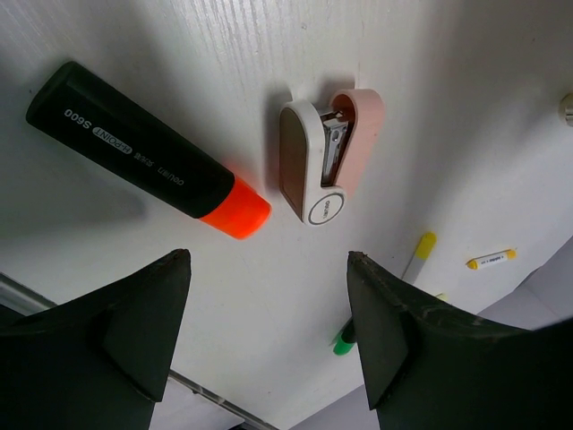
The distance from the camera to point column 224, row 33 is 120 mm.
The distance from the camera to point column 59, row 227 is 146 mm.
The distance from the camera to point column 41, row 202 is 135 mm.
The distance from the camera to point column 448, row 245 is 387 mm.
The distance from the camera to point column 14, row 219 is 135 mm.
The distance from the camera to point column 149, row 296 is 105 mm.
